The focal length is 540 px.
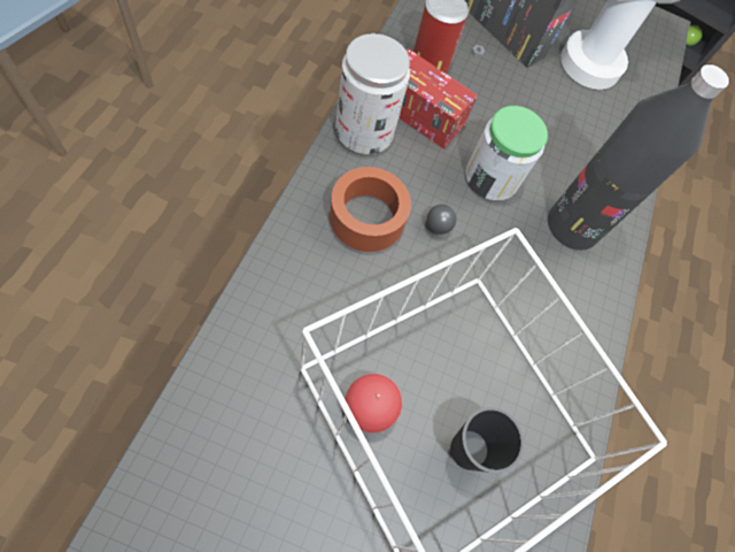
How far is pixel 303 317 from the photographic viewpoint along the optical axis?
0.70 metres

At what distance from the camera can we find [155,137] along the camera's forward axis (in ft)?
6.14

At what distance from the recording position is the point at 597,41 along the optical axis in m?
0.90

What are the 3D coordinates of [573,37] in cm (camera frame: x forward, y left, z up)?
(94.5, -36.7, 42.3)

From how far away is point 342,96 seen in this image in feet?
2.44

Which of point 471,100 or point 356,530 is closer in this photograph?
point 356,530

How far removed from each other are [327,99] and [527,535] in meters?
1.74

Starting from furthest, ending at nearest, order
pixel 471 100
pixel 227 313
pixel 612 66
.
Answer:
pixel 612 66 → pixel 471 100 → pixel 227 313

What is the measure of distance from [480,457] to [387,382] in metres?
0.15

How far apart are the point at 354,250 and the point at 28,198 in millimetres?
1417

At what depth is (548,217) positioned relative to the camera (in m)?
0.82

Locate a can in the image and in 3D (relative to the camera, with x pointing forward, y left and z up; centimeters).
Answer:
[440,31], at (81.3, -11.0, 36.8)

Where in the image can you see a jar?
(371, 92)

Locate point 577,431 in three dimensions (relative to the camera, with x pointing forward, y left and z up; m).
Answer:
(0.682, -0.269, -0.200)

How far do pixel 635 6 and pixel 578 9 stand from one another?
23.6 cm

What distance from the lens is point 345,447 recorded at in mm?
641

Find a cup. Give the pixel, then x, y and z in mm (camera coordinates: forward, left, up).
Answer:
[488,442], at (655, -148, -203)

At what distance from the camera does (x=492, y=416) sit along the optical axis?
61.2 cm

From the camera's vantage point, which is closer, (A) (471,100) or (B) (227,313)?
(B) (227,313)

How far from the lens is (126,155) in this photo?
182.9 cm
